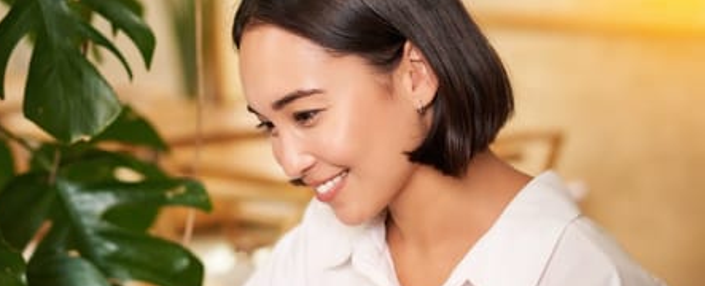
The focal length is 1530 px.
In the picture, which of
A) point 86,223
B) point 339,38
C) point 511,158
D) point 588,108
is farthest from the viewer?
point 588,108

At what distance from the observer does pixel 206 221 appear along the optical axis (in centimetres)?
661

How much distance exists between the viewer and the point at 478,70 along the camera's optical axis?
61.4 inches

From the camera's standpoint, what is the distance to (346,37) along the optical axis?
1.49m

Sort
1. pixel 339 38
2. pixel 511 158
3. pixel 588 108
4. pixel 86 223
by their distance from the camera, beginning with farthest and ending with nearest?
pixel 588 108
pixel 511 158
pixel 86 223
pixel 339 38

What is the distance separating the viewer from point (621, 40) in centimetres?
436

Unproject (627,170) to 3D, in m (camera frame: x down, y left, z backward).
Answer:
(0.08, -0.80, -4.41)

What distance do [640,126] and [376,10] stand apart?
295 centimetres

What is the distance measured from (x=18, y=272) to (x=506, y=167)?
538 millimetres

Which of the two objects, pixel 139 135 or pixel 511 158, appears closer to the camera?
pixel 139 135

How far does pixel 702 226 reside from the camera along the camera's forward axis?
4.23 meters

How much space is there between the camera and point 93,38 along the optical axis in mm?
1781

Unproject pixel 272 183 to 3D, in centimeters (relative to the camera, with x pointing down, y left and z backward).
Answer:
(10, 20, -392)

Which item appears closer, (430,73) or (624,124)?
(430,73)

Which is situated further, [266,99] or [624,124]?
[624,124]

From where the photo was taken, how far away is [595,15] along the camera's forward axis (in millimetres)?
4421

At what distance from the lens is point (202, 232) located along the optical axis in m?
6.56

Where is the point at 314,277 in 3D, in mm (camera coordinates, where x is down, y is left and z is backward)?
(152, 43, -1730)

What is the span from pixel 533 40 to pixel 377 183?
3200mm

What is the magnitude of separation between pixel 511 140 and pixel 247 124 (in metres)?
0.94

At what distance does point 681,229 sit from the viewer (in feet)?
14.1

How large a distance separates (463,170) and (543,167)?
7.97 feet

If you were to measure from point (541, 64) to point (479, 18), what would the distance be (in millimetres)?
323
